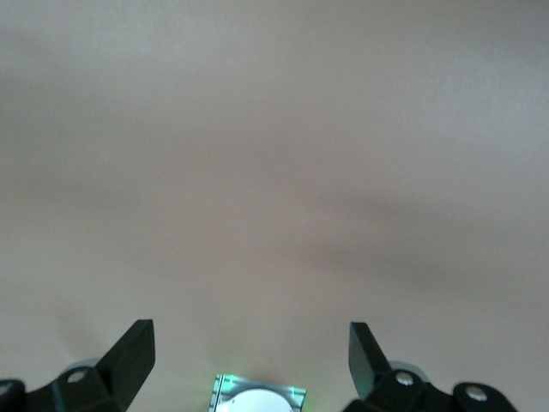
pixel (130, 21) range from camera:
48.7 cm.
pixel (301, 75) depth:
50.8 cm.
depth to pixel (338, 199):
56.9 cm.
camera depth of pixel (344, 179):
55.8 cm.
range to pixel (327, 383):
69.4 cm.
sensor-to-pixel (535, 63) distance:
49.9 cm.
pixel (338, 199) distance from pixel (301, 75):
20.9 cm.
